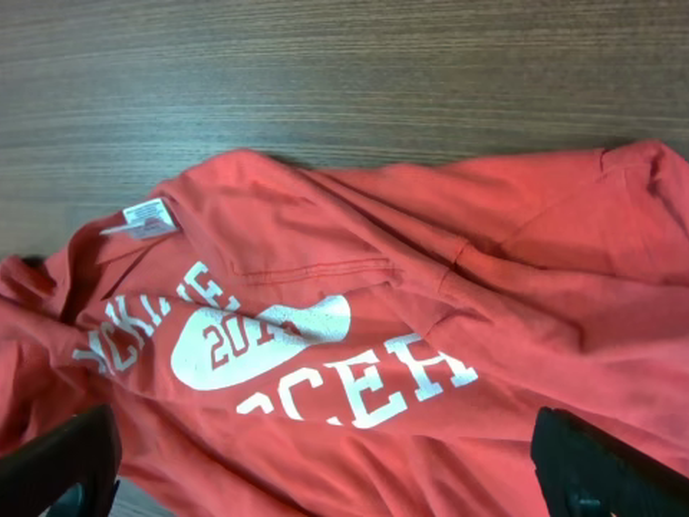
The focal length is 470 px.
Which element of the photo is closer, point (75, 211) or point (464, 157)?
point (464, 157)

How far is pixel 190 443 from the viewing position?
0.329 meters

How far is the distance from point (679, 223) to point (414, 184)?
0.137m

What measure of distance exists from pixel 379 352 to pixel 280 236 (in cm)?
9.4

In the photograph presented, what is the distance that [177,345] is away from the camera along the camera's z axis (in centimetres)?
31.7

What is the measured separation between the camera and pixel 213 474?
0.321m

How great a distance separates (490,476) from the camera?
0.270 meters

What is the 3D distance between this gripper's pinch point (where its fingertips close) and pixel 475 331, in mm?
185

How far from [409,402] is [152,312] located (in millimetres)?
187

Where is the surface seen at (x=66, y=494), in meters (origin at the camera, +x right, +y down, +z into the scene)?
(-0.046, 0.039, 0.076)

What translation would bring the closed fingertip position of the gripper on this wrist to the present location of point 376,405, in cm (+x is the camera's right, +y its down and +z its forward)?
(2.1, 5.1, 17.7)

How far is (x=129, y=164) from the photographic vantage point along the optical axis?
0.331 meters

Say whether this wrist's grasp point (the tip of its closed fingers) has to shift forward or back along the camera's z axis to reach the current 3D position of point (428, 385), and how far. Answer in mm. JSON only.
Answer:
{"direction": "forward", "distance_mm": 173}

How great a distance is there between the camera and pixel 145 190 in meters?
0.328

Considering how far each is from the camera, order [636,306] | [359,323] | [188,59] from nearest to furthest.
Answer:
1. [636,306]
2. [359,323]
3. [188,59]

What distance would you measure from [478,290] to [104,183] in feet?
0.899

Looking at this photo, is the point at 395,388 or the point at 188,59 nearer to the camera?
the point at 395,388

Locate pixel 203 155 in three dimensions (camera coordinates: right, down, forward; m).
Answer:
(-0.096, -0.069, 0.313)

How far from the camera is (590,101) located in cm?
24.3

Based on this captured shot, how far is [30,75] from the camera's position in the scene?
35.2 cm

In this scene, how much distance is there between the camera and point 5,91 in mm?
361

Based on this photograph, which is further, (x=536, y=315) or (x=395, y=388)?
(x=395, y=388)

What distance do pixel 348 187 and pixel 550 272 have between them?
12.3cm

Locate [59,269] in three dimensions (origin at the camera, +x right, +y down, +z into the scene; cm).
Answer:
(-21.0, 0.8, 33.8)

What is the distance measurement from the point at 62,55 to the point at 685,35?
39.8 centimetres

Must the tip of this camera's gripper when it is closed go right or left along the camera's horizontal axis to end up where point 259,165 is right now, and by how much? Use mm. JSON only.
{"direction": "left", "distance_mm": 51}

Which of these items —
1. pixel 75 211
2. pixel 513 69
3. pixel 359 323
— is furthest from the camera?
pixel 75 211
